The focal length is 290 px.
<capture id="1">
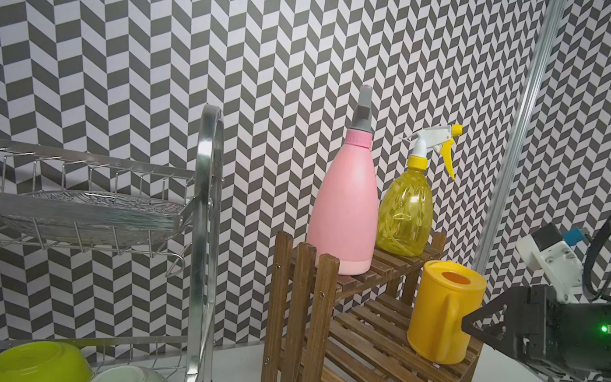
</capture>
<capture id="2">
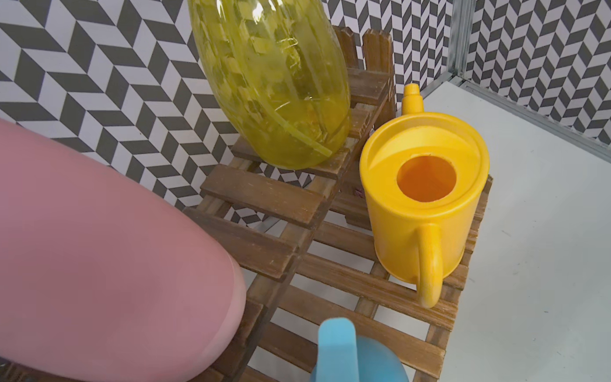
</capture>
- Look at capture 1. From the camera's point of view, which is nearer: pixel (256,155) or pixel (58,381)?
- From the camera's viewpoint, the closer of pixel (256,155) and pixel (58,381) is pixel (58,381).
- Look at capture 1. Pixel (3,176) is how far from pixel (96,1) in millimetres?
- The real-world distance between pixel (96,1) and pixel (3,176) is approximately 254 mm.
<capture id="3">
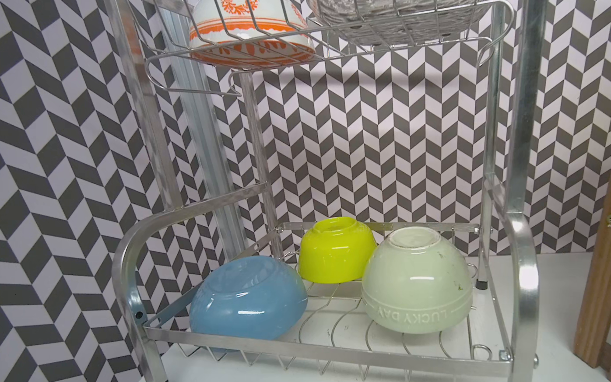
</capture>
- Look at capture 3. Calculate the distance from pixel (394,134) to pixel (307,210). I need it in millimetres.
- A straight line from pixel (394,134) to pixel (307,210) would be 200 mm long.
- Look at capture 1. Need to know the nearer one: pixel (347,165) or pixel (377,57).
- Pixel (347,165) and pixel (377,57) differ in depth, and the closer of them is pixel (347,165).
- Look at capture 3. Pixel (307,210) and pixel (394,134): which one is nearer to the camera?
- Comparing pixel (307,210) with pixel (394,134), the nearer to the camera is pixel (394,134).
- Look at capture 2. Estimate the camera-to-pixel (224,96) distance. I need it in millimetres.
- From the lens, pixel (224,96) is about 190 mm away.
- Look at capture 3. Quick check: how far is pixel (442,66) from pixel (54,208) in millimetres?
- The actual distance between pixel (442,66) and pixel (54,208) is close to 512 mm.
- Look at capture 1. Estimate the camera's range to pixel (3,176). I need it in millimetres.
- The distance from the camera to pixel (3,176) is 469 mm.
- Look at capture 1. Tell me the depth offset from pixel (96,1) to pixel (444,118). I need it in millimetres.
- Taking pixel (96,1) as the reference, pixel (444,118) is farther away by 233 mm.
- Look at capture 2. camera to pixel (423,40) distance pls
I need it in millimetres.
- Pixel (423,40) lies at roughly 600 mm from the camera.
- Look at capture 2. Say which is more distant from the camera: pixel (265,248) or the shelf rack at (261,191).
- Between the shelf rack at (261,191) and pixel (265,248), the one that lies farther from the camera is the shelf rack at (261,191).
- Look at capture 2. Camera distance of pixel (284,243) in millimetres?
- Measured from the camera, pixel (284,243) is 203 mm away.
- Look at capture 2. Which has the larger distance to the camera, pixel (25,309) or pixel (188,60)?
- For pixel (25,309) versus pixel (188,60), the deeper object is pixel (188,60).
